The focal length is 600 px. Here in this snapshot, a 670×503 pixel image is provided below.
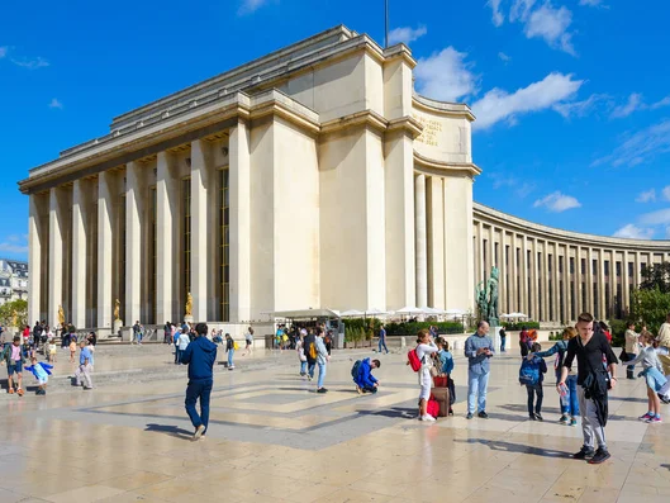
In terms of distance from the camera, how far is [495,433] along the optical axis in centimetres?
858

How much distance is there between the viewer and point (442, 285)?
5040cm

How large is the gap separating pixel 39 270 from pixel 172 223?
763 inches

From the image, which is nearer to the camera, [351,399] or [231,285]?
[351,399]

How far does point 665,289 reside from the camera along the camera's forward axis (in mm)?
71395

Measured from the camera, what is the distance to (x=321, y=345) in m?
14.2

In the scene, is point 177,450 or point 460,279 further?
point 460,279

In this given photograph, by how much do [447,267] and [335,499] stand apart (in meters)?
46.5

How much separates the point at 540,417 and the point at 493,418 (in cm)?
74

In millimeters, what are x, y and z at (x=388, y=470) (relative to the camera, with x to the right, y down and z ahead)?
(593, 2443, 6675)

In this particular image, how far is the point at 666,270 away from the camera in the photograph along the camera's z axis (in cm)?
7446

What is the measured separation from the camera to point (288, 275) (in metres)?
38.7

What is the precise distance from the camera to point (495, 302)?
40364 millimetres

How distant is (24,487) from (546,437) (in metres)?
6.48

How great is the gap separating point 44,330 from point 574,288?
61.8 m

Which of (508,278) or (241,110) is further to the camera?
(508,278)

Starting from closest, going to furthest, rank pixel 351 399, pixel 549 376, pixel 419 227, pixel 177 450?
pixel 177 450 → pixel 351 399 → pixel 549 376 → pixel 419 227

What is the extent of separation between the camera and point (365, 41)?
4059 centimetres

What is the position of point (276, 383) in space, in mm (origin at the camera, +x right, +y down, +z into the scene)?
(-1589, 3591, 16330)

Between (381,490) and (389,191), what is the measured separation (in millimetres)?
37121

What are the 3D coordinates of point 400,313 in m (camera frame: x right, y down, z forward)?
(4.24, 3.99, 38.50)

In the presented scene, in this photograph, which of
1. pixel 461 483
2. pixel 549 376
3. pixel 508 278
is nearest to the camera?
pixel 461 483

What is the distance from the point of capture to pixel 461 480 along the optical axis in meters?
6.19
